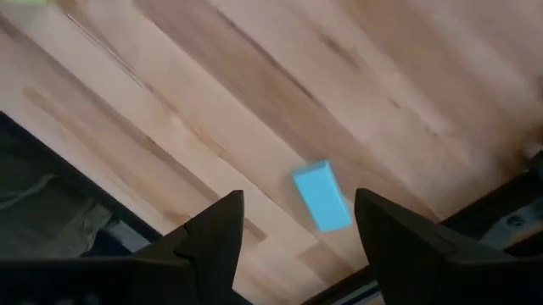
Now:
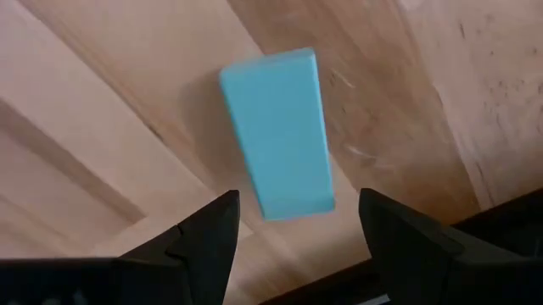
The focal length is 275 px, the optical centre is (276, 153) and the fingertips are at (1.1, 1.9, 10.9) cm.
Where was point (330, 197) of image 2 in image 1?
[348, 220]
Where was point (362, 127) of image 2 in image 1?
[358, 184]
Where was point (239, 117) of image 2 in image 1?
[302, 189]
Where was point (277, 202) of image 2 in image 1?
[324, 222]
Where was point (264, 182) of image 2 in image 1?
[316, 213]
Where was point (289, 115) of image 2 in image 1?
[322, 186]
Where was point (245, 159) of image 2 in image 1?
[307, 204]
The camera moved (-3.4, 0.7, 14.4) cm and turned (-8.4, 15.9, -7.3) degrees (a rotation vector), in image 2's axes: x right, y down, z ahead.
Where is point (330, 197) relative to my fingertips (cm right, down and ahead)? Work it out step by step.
Same point in image 1: (348, 220)
Lens distortion: small
Corrected for the turn = (348, 220) rotated by (8.4, -15.9, 7.3) degrees = (263, 180)
Disparity in x = 263 - 330 = -67 px
Pixels from centre = 263 - 276 = -13 px
Depth = (focal length * move right - pixels from centre * move ahead) / disparity = (275 * (-3.4) - (-13) * 14.4) / (-67) = (-935 - (-187.2)) / (-67) = -747.8 / (-67) = 11.2 cm
Right of the camera = (x - centre x) * depth / focal length = (330 - 276) * 11.2 / 275 = 2.2 cm
Down from the camera = (y - centre y) * depth / focal length = (197 - 153) * 11.2 / 275 = 1.8 cm
From the fingertips = (right, down, depth) - fingertips = (2.2, 1.8, 11.2) - (1.1, 1.9, 10.9) = (1.1, -0.1, 0.3) cm
Is that point where the fingertips would close? yes
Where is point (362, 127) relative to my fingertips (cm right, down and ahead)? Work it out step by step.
Same point in image 1: (358, 184)
Lens distortion: small
Corrected for the turn = (358, 184) rotated by (8.4, -15.9, 7.3) degrees = (277, 148)
Disparity in x = 277 - 362 = -85 px
Pixels from centre = 277 - 276 = 1 px
Depth = (focal length * move right - pixels from centre * move ahead) / disparity = (275 * (-3.4) - 1 * 14.4) / (-85) = (-935 - 14.4) / (-85) = -949.4 / (-85) = 11.2 cm
Right of the camera = (x - centre x) * depth / focal length = (362 - 276) * 11.2 / 275 = 3.5 cm
Down from the camera = (y - centre y) * depth / focal length = (127 - 153) * 11.2 / 275 = -1.1 cm
From the fingertips = (right, down, depth) - fingertips = (3.5, -1.1, 11.2) - (1.1, 1.9, 10.9) = (2.4, -3.0, 0.3) cm
Is that point where the fingertips would close? no
